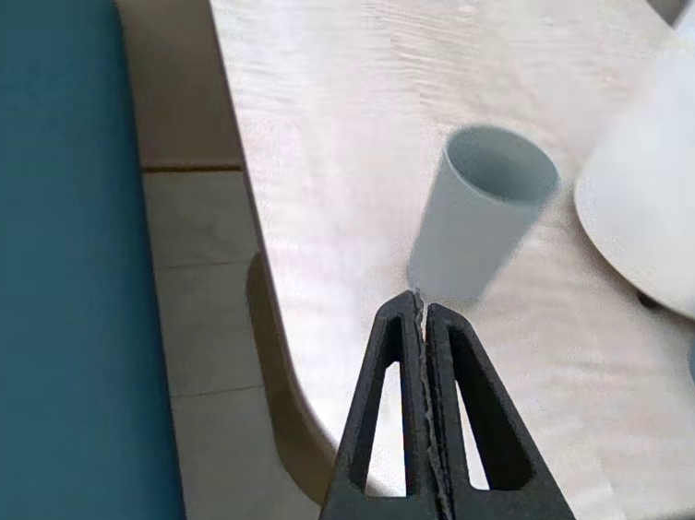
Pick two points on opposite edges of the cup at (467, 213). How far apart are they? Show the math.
Real size ≈ 6.5 cm
Edge pixels: (428, 199), (524, 235)
Size in pixels = √((524 - 428)² + (235 - 199)²) = 103 px
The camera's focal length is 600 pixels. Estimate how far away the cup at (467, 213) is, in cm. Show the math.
Depth = focal length · real size / size in pixels = 600 · 6.5 / 103 = 37.9 cm
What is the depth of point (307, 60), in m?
0.598
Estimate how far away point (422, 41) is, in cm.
66.9
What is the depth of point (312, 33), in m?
0.628
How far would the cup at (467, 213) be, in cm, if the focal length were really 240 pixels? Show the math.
Depth = focal length · real size / size in pixels = 240 · 6.5 / 103 = 15.1 cm
